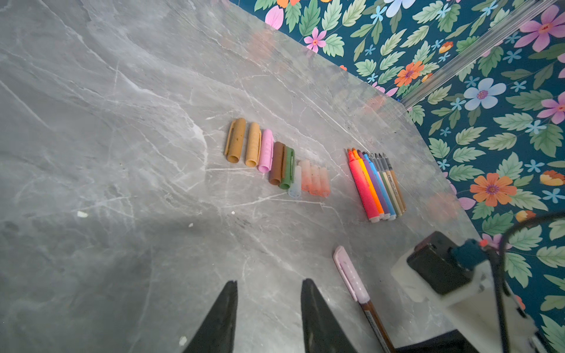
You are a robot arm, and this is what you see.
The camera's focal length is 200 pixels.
<question>Right or left — which way should the gripper go to back away from the brown pen located at (375,320)?</question>
<answer>left</answer>
<question>Is the pink cap located at (350,271) located right of the jaws in this frame?</question>
<answer>yes</answer>
<question>Considering only vertical motion in the image, which direction moves the gripper toward the brown pen located at (375,320)?</question>
<answer>down</answer>
